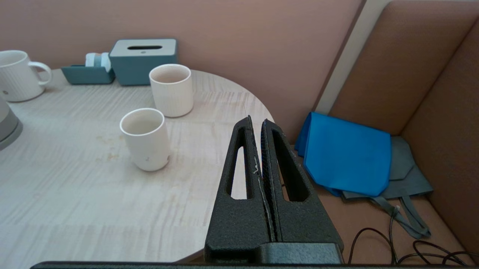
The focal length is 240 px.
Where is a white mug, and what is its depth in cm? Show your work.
Location: (142, 123)
Edge pixels: (137, 109), (159, 168)
Size in pixels = √((159 − 137)² + (168 − 109)²) = 63 px
Actual size ≈ 11.4 cm
Distance from the camera = focal length × actual size ÷ size in pixels = 240 × 11.4 ÷ 63 = 43.4 cm
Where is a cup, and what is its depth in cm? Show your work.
Location: (22, 87)
Edge pixels: (26, 52), (26, 100)
Size in pixels = 100 − 52 = 48 px
Actual size ≈ 11.5 cm
Distance from the camera = focal length × actual size ÷ size in pixels = 240 × 11.5 ÷ 48 = 57.5 cm
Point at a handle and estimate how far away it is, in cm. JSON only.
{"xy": [34, 64], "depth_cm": 56.8}
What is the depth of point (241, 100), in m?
0.636
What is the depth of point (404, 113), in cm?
80.3
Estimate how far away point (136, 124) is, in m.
0.426
